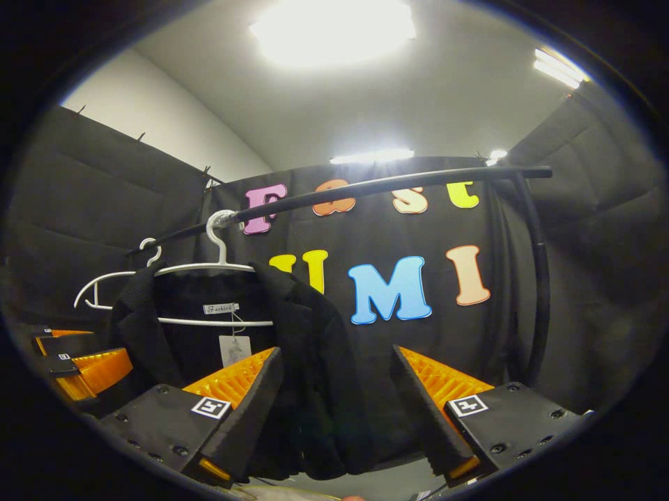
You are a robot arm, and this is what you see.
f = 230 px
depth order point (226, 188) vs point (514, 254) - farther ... Point (226, 188).
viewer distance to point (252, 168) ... 2.67 m.
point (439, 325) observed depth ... 0.77 m.
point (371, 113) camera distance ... 2.00 m.
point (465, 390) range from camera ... 0.07 m.
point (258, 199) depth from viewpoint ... 1.21 m.
